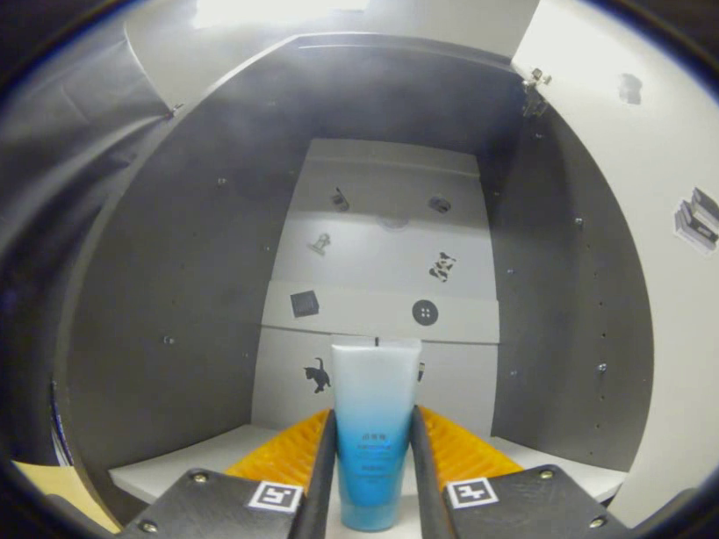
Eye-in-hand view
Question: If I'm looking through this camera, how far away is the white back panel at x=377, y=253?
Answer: The distance between the lens and the white back panel at x=377, y=253 is 18.9 inches.

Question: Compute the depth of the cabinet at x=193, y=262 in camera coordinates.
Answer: The cabinet at x=193, y=262 is at a depth of 10.0 inches.

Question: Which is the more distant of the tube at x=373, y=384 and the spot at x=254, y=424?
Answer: Comparing the spot at x=254, y=424 and the tube at x=373, y=384, the more distant object is the spot at x=254, y=424.

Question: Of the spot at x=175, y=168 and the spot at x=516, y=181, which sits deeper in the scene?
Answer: Comparing the spot at x=516, y=181 and the spot at x=175, y=168, the more distant object is the spot at x=516, y=181.

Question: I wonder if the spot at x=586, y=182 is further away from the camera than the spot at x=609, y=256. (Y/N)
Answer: Y

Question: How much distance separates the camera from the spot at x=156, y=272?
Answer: The estimated depth of the spot at x=156, y=272 from the camera is 7.8 inches.

